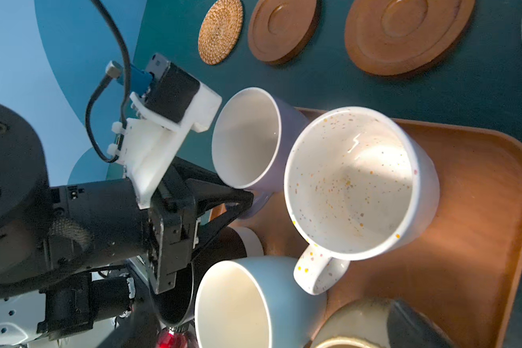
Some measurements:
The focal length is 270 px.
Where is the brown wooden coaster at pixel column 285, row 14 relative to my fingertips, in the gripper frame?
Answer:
3.1 cm right, 9.3 cm up and 32.7 cm forward.
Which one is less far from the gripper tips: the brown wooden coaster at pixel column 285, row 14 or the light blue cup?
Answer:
The light blue cup.
